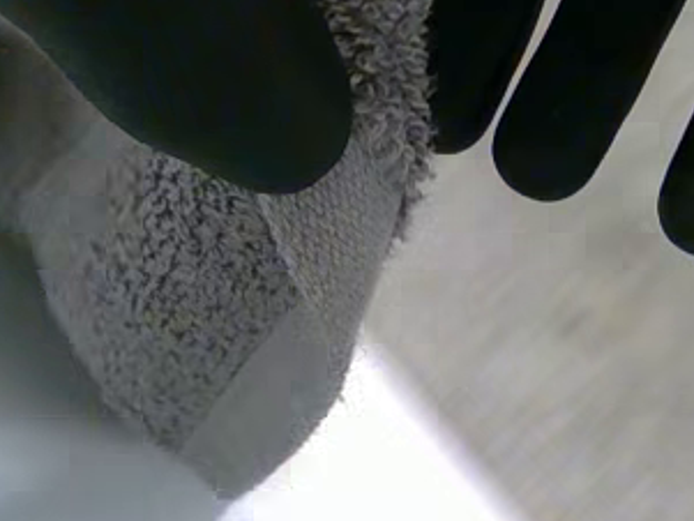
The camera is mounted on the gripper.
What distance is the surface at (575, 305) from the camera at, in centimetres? approximately 51.0 cm
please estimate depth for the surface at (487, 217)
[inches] approximately 20.5 in
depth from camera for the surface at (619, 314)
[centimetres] approximately 50.3 cm
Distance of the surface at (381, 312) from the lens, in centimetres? approximately 54.8 cm
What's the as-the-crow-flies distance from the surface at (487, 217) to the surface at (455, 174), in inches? approximately 1.2 in
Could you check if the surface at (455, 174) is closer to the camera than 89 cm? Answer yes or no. yes
